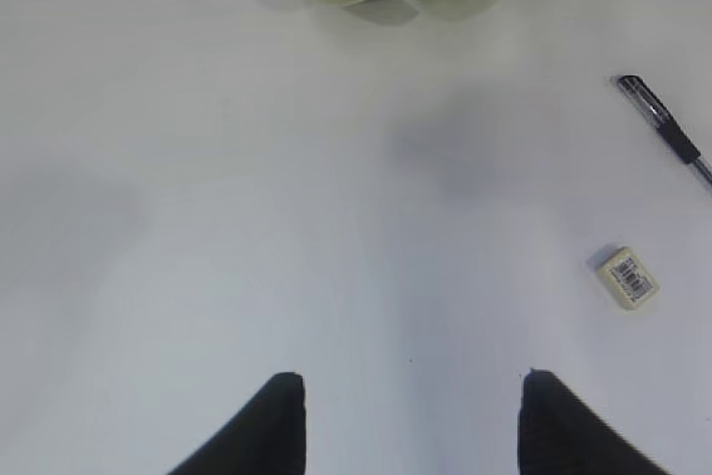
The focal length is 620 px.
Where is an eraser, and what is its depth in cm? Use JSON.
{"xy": [627, 279], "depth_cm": 36.3}
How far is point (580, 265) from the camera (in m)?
0.371
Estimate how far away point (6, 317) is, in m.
0.322
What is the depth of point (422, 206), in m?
0.361
